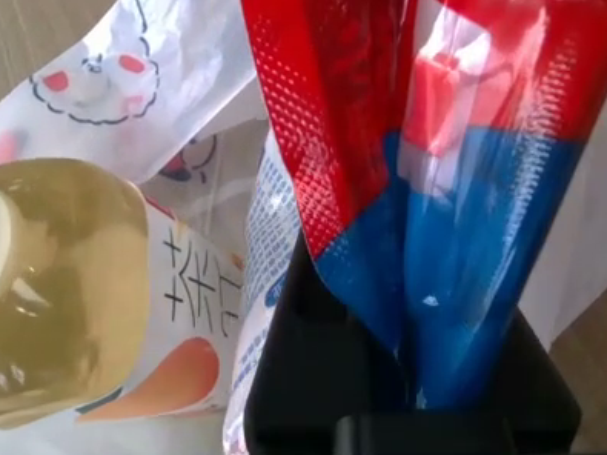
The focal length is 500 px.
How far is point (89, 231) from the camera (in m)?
0.112
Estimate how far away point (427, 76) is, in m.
0.060
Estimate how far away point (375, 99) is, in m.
0.063
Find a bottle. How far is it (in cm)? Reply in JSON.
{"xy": [0, 306], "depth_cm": 9.8}
